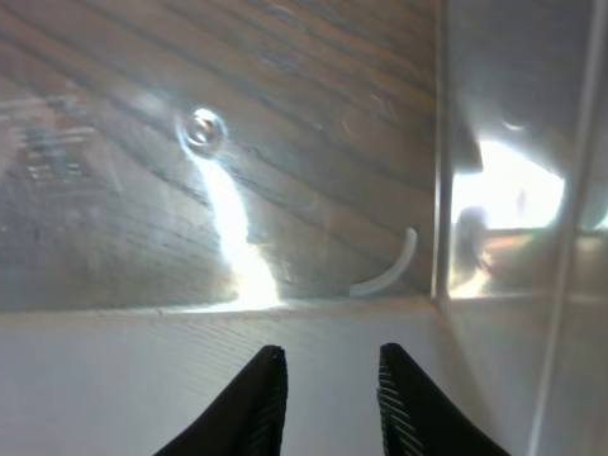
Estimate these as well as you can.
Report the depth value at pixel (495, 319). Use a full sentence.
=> The estimated depth of pixel (495, 319) from the camera is 17.2 centimeters.
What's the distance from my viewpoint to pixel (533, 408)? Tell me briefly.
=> The scene depth at pixel (533, 408) is 19.0 centimeters.
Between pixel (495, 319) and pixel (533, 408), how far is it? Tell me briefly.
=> The distance from pixel (533, 408) to pixel (495, 319) is 5.7 centimeters.
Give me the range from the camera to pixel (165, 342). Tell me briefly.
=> The z-distance from the camera to pixel (165, 342) is 20.2 centimeters.
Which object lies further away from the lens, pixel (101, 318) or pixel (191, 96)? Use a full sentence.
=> Of pixel (101, 318) and pixel (191, 96), the one with the larger depth is pixel (101, 318).
